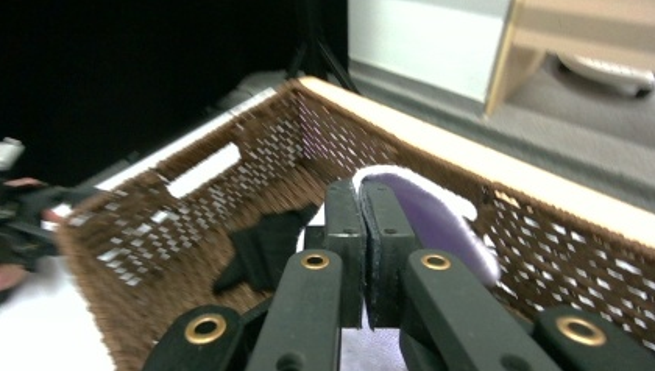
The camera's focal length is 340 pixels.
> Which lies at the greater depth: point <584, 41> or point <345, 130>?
point <584, 41>
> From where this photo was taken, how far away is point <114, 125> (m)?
1.4
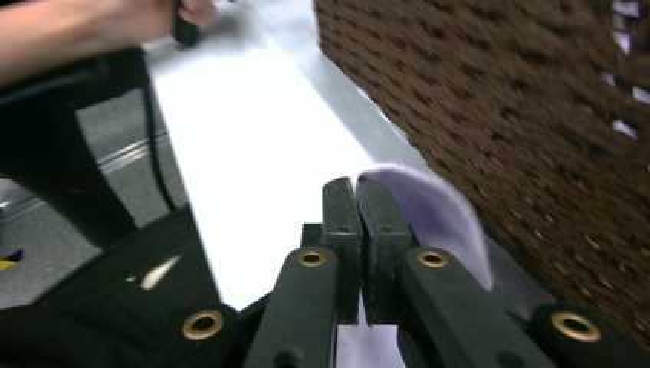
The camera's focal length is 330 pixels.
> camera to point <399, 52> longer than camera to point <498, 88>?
yes
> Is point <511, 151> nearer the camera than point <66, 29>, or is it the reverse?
point <511, 151>
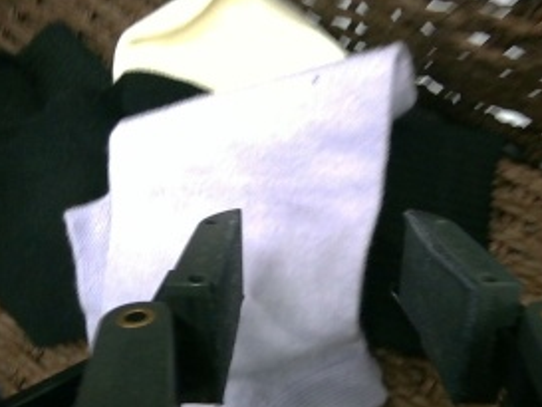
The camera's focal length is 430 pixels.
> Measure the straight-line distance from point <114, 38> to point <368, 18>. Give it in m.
0.1
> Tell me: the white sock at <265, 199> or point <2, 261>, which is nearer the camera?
white sock at <265, 199>
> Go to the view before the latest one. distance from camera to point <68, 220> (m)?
0.4
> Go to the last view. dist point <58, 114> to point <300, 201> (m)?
0.1
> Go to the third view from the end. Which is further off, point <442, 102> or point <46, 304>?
point <442, 102>
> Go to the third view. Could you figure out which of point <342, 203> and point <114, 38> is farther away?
point <114, 38>
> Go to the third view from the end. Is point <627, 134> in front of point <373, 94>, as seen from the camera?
yes
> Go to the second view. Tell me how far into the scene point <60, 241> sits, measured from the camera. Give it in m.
1.1
